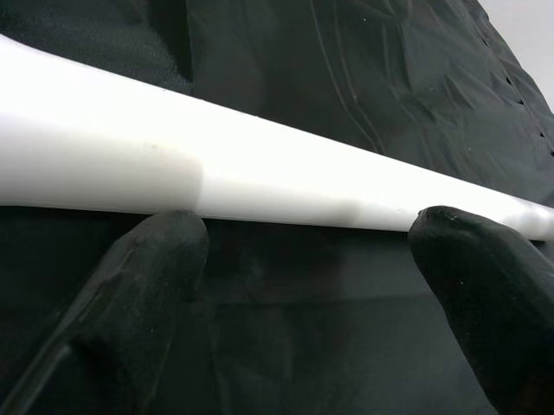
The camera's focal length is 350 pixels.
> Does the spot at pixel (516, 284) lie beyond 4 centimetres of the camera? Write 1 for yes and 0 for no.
1
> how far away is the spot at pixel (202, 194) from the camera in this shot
approximately 10.0 centimetres
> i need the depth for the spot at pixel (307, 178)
approximately 11.5 centimetres
